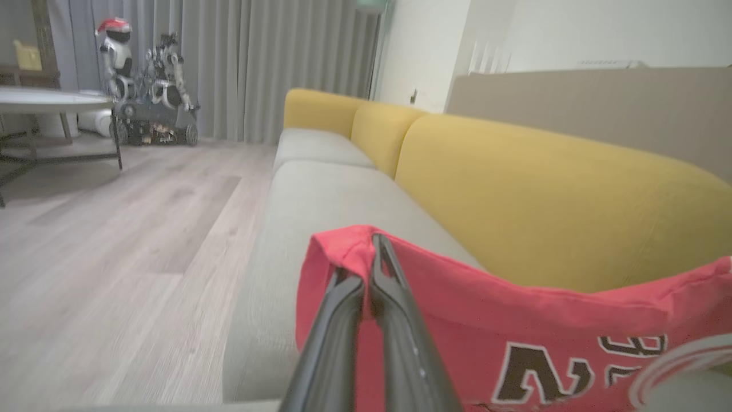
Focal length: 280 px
Find which of pixel [96, 389] and pixel [282, 80] lies farther from the camera.
pixel [282, 80]

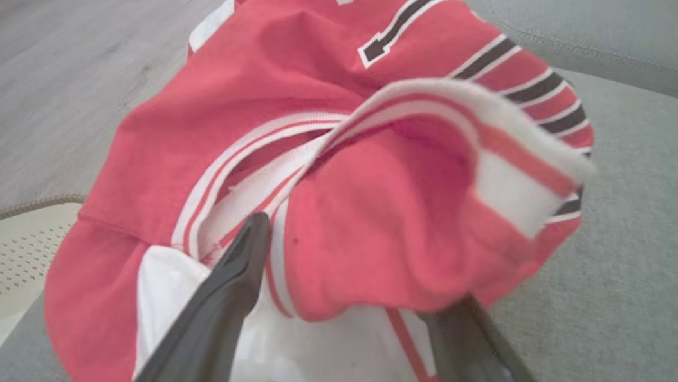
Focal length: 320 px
Find which of pixel [591, 59] and pixel [170, 297] lies farther from the camera.
pixel [591, 59]

